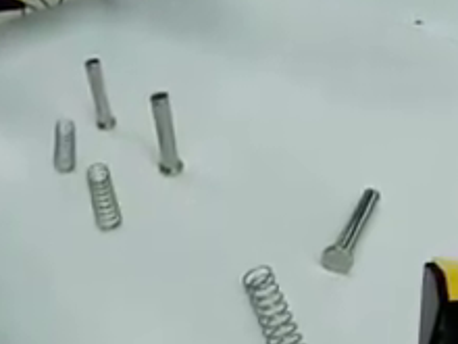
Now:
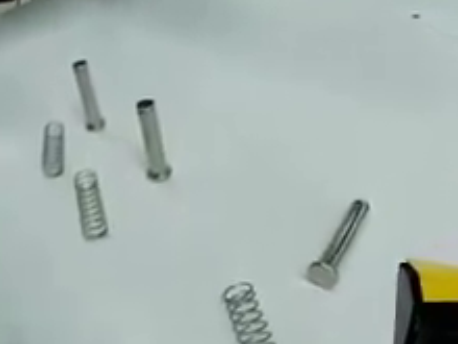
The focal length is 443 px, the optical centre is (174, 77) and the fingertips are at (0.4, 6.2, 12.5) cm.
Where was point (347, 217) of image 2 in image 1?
[359, 205]
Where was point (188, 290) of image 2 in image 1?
[202, 279]
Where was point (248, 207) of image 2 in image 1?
[261, 198]
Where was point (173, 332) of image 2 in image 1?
[190, 318]
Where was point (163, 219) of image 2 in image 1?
[175, 211]
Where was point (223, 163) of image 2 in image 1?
[231, 159]
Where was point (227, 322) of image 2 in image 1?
[247, 305]
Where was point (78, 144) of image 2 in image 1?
[89, 142]
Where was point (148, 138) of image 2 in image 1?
[161, 133]
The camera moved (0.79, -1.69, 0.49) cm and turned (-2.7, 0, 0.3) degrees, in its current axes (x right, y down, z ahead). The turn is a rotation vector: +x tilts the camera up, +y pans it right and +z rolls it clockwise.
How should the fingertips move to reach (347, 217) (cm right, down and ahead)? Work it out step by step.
Same point in image 1: (359, 205)
Lens distortion: large, but it has little effect on this depth
With the camera's turn undone = (359, 205) rotated by (2.7, 0, -0.3) degrees = (357, 182)
Disparity in y = 182 − 217 = -35 px
Pixels from centre = 182 − 77 = 105 px
Depth = (focal length × move down − pixels from centre × move ahead) ÷ disparity = (443 × (-1.69) − 105 × 0.49) ÷ (-35) = (-748.67 − 51.45) ÷ (-35) = -800.12 ÷ (-35) = 22.9 cm
Right of the camera ≈ 9.8 cm
Down from the camera ≈ 7.9 cm
From the fingertips = (right, down, depth) − fingertips = (9.8, 7.9, 22.9) − (0.4, 6.2, 12.5) = (9.4, 1.7, 10.4) cm
Between the fingers? no
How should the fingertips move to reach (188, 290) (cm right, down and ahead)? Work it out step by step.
Same point in image 1: (202, 279)
Lens distortion: too large to triangulate
Depth ≈ 20.8 cm
Right of the camera ≈ 0.7 cm
Down from the camera ≈ 10.9 cm
From the fingertips = (right, down, depth) − fingertips = (0.7, 10.9, 20.8) − (0.4, 6.2, 12.5) = (0.3, 4.7, 8.3) cm
Between the fingers? no
